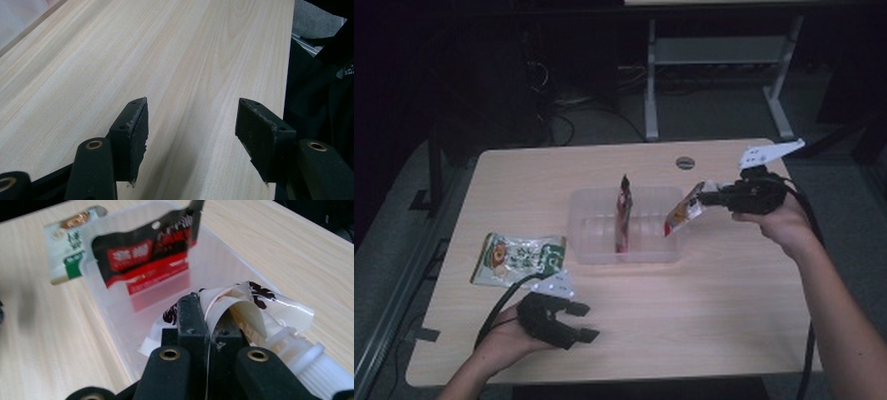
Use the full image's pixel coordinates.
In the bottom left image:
How far away from the viewer does the spot at pixel <50, 254> sit (centimetres)?
~42.2 centimeters.

how far past the spot at pixel <313, 338> is the spot at pixel <346, 204>, depth-wise
Use centimetres.
~107.6 centimeters.

what depth is the spot at pixel <50, 236> at
Use centimetres.
~45.4 centimeters.

63 centimeters: is the spot at pixel <60, 329> farther than that from the camera?
No.

Need the closer of the spot at pixel <47, 265> and the spot at pixel <332, 356> to the camera.
The spot at pixel <332, 356>.

What is the direct line distance between the spot at pixel <60, 329> and the spot at pixel <50, 254> (centimetres)?
~16.6 centimeters.

